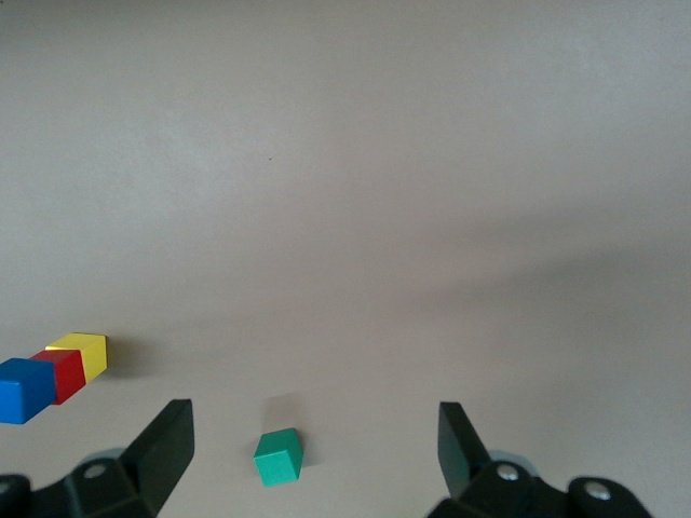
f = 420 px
Prompt: From this vantage point, how far off is the surface at column 622, row 198?
A: 50.9 cm
B: 111.9 cm
Response: A

Prompt: Depth reading at the surface at column 145, row 122?
A: 50.8 cm
B: 23.2 cm
C: 34.3 cm
Response: A

Prompt: Report the depth value at the surface at column 398, row 420.
A: 14.4 cm
B: 117.2 cm
C: 28.9 cm
D: 58.2 cm
Response: D

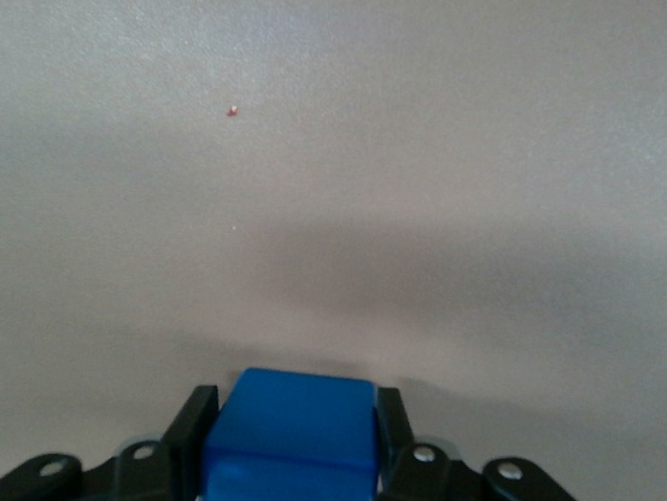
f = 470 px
Prompt: From this vantage point, how far off is the surface at column 297, row 243?
A: 10.0 cm
B: 16.2 cm
Response: B

Prompt: Depth reading at the surface at column 204, row 95?
A: 15.5 cm
B: 44.2 cm
C: 26.1 cm
D: 74.8 cm
Response: A

Prompt: Report the depth value at the surface at column 127, row 477.
A: 5.3 cm
B: 10.7 cm
Response: B

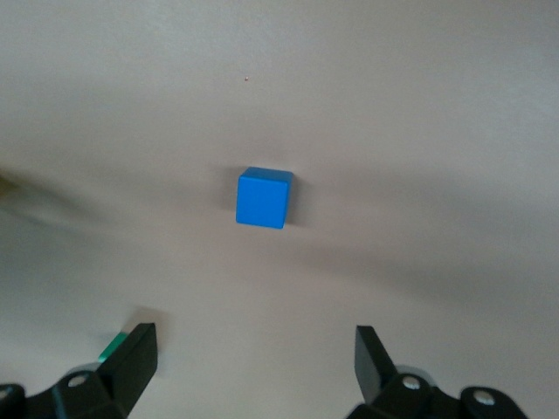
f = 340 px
Prompt: From this vantage point, how far off is the surface at column 349, row 332?
A: 83.6 cm
B: 42.9 cm
Response: B

Prompt: Depth reading at the surface at column 513, row 128?
A: 33.1 cm
B: 5.4 cm
C: 9.9 cm
D: 18.1 cm
Response: A

Prompt: Report the depth value at the surface at column 479, row 141.
A: 33.9 cm
B: 23.1 cm
C: 15.8 cm
D: 49.5 cm
Response: A

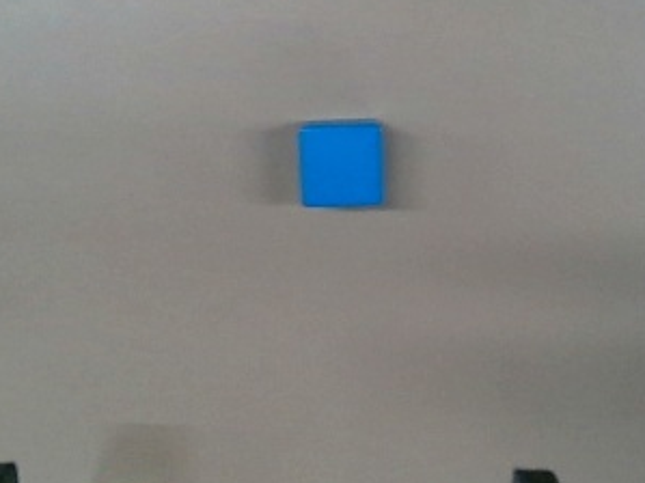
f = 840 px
Prompt: From this vantage point, how far off is the surface at column 473, row 216?
A: 175.9 cm
B: 56.1 cm
C: 311.7 cm
D: 99.3 cm
Response: B

Prompt: Depth reading at the surface at column 378, row 428?
A: 59.7 cm
B: 12.4 cm
C: 27.3 cm
Response: A

Prompt: Report the depth value at the surface at column 553, row 93.
A: 36.3 cm
B: 54.0 cm
Response: B

